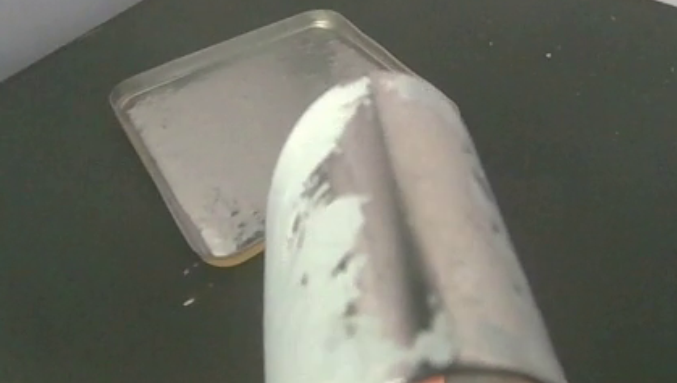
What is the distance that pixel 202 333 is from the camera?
370mm

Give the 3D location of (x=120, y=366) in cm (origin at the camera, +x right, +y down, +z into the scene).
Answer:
(-10.8, 8.6, 36.4)

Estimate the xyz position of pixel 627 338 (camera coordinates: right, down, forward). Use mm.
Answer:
(140, 71, 337)

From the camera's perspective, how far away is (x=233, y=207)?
1.379ft

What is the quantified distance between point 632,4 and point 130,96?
38.8 cm

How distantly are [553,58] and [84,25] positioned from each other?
16.81 inches

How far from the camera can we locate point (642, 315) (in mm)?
344

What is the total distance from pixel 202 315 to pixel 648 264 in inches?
9.29

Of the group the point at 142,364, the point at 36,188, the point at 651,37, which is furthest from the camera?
the point at 651,37

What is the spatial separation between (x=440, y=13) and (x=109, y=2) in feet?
1.055

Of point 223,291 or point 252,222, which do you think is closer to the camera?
point 223,291

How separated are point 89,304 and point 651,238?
30.7 centimetres

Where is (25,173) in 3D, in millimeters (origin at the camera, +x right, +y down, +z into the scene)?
(-206, -13, 472)

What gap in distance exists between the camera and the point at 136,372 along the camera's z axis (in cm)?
35.9

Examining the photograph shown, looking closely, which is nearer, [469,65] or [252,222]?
[252,222]

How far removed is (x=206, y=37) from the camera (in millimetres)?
559

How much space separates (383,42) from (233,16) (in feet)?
0.446

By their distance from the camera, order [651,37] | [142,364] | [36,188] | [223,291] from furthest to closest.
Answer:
[651,37]
[36,188]
[223,291]
[142,364]

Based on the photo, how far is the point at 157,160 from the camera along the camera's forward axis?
458 millimetres

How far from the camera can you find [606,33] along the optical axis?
503mm

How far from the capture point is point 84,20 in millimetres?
650

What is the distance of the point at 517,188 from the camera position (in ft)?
1.347

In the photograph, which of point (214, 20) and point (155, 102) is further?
point (214, 20)
